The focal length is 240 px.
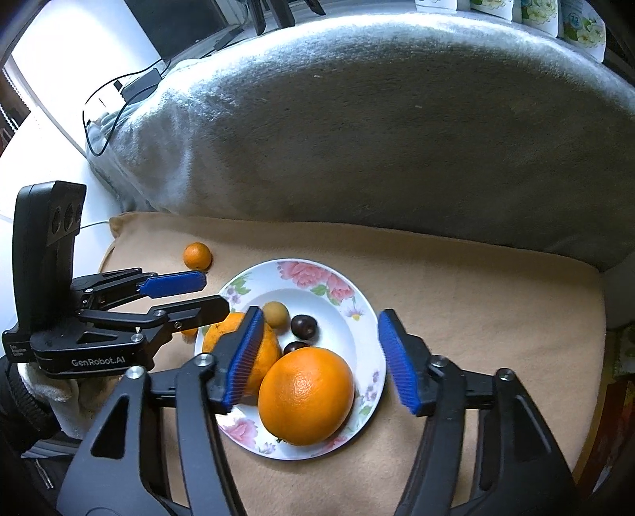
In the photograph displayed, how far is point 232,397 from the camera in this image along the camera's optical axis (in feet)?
0.212

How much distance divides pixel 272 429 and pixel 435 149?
0.202 meters

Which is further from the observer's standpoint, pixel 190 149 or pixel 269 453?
pixel 190 149

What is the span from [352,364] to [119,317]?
16.7 cm

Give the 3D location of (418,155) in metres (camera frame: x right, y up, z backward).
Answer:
(0.062, 0.059, -0.136)

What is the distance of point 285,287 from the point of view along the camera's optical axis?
0.223 m

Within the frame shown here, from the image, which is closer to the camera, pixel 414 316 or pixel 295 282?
pixel 414 316

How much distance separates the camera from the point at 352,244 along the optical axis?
0.230m

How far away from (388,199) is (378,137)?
6.0 cm

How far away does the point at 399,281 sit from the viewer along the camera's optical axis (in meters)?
0.204

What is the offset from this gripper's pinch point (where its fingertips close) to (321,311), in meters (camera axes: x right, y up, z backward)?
(0.001, -0.016, -0.078)

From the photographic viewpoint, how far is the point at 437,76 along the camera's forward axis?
85mm

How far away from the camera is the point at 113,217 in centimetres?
38.4

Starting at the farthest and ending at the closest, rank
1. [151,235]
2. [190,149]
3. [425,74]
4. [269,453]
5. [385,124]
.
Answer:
[151,235] > [190,149] > [269,453] > [385,124] > [425,74]

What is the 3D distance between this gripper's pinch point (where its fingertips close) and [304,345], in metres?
0.076

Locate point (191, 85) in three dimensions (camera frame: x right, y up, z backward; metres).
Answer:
(-0.095, 0.123, -0.132)

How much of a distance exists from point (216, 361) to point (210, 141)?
157 millimetres

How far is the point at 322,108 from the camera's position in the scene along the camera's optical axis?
12.5 cm

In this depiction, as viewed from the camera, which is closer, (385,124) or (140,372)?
(140,372)

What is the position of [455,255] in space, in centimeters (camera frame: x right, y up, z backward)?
(12.2, -0.4, -19.3)

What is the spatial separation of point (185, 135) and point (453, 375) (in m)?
0.233

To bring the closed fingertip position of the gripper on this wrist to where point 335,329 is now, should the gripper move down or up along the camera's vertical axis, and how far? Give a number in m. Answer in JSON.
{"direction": "down", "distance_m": 0.030}

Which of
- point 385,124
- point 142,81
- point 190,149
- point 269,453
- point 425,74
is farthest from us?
point 142,81

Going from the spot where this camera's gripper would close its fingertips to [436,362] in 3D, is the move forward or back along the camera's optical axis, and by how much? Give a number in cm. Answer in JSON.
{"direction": "back", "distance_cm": 5.7}

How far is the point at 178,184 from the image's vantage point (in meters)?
0.235

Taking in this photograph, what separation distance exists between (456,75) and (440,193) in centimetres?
9.1

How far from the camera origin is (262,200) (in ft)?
0.726
